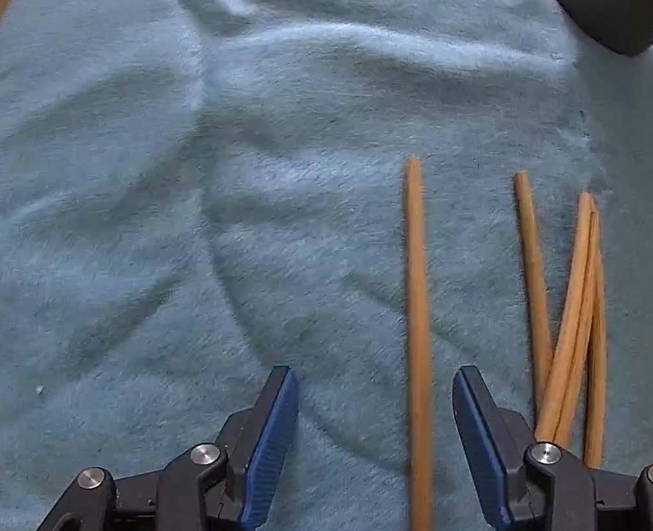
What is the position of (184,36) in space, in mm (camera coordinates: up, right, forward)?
(89, -58, 132)

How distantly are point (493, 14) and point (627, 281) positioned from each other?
5.36 inches

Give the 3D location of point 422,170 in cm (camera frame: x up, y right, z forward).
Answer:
(3.3, 3.3, 13.3)

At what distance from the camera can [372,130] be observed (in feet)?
0.438

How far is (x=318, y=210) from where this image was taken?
0.128m

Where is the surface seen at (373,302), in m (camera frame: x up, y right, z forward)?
(-0.012, 0.015, 0.126)

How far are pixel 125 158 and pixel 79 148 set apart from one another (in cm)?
2.2

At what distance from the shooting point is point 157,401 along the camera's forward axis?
11.6 cm

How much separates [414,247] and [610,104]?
133 mm

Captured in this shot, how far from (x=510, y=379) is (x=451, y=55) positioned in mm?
128

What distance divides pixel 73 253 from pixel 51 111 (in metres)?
0.060

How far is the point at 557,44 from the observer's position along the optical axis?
0.490 feet

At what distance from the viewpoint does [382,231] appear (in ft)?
0.424

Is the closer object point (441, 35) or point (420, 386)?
point (420, 386)

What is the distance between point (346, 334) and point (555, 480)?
7.7 centimetres

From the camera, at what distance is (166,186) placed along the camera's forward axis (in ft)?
0.409

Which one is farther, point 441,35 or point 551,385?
point 441,35

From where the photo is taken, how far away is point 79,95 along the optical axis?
12.5 centimetres

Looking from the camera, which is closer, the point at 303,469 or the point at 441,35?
the point at 303,469

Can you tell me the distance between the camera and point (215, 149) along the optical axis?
0.127 metres

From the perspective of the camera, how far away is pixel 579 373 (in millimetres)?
123
